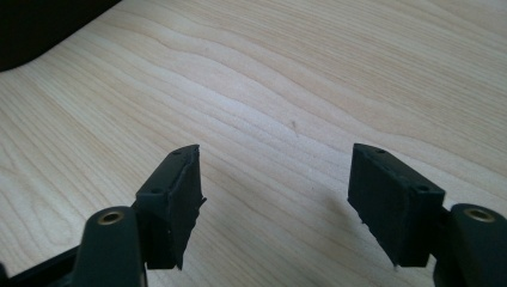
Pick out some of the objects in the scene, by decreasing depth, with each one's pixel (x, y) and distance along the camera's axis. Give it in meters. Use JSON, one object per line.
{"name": "black object", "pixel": [402, 208], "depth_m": 0.079}
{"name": "black object", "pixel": [116, 245], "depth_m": 0.063}

